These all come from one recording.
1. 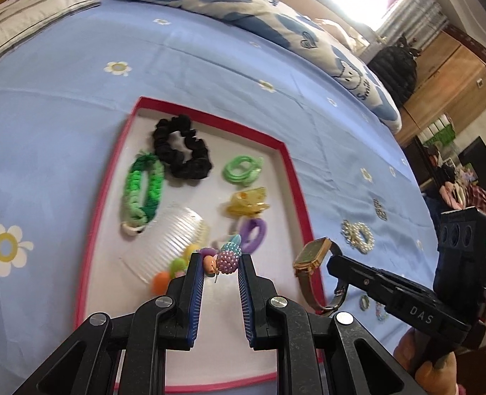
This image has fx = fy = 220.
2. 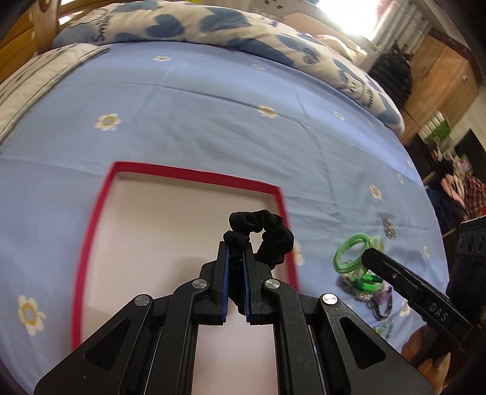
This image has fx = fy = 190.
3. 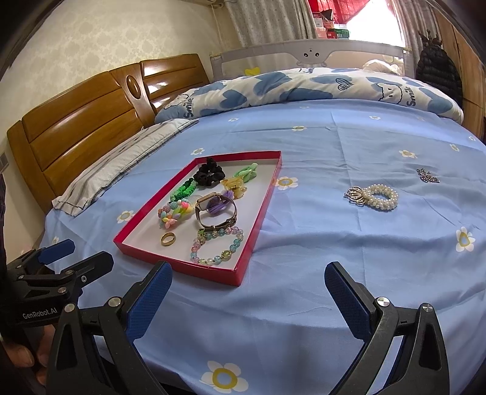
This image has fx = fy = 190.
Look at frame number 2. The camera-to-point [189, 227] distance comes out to 20 centimeters.
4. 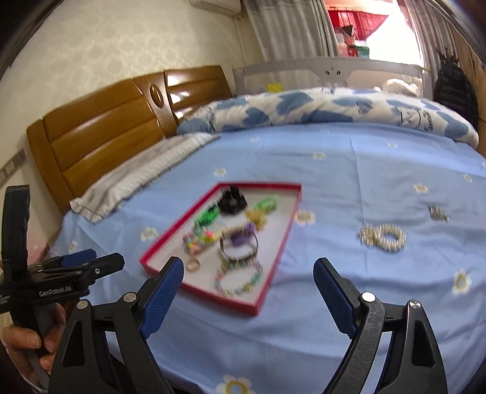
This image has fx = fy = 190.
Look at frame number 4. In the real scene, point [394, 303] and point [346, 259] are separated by 10 centimeters, point to point.
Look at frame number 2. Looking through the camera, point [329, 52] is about 65 centimeters away.
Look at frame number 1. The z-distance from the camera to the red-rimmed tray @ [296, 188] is 27 centimeters.
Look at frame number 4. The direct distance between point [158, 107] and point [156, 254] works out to 114 centimeters.
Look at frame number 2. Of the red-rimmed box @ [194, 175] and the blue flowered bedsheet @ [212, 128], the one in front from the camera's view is the red-rimmed box.
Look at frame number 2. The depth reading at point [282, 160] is 31 centimeters.
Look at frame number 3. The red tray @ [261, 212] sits 24 centimeters from the camera.
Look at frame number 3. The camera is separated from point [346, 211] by 23 centimeters.
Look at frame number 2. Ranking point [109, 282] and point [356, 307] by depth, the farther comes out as point [356, 307].
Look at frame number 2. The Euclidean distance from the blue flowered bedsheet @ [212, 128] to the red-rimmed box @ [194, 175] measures 12 centimeters.
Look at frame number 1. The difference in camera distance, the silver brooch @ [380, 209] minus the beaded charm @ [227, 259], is 34 centimeters.
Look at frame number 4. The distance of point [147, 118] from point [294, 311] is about 125 centimeters.
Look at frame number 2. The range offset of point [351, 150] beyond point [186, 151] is 17 centimeters.
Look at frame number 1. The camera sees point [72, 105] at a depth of 19 centimeters.
